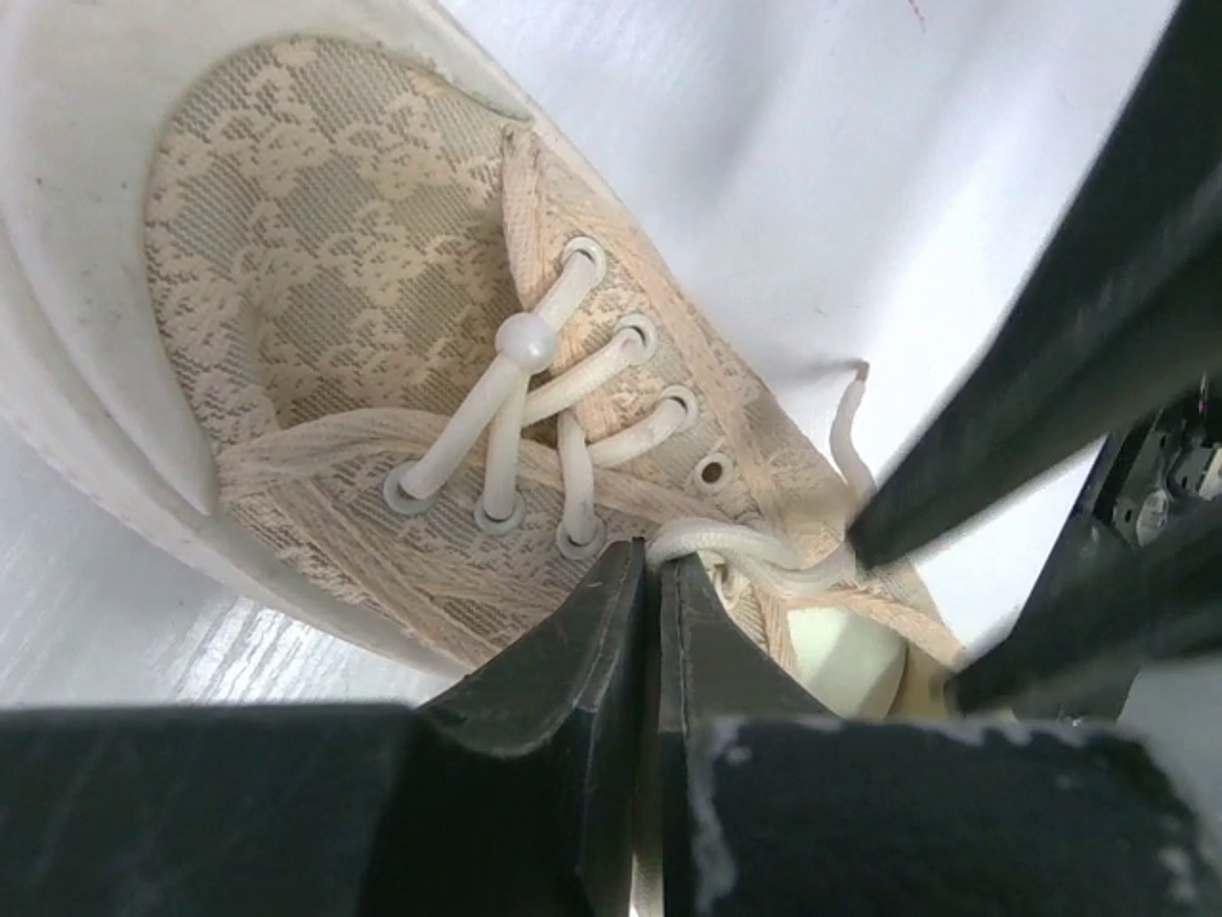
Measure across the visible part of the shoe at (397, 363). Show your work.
Actual size ≈ 9.0 cm
Endpoints: (214, 578), (577, 155)
Size in pixels = √((577 - 214)² + (578 - 155)²) = 557 px
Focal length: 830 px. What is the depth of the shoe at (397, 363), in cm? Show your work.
Distance = focal length × actual size / size in pixels = 830 × 9.0 / 557 = 13.4 cm
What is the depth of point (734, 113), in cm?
21.2
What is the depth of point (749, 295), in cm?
22.7
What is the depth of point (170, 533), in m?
0.120
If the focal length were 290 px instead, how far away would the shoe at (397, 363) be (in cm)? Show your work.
Distance = focal length × actual size / size in pixels = 290 × 9.0 / 557 = 4.7 cm
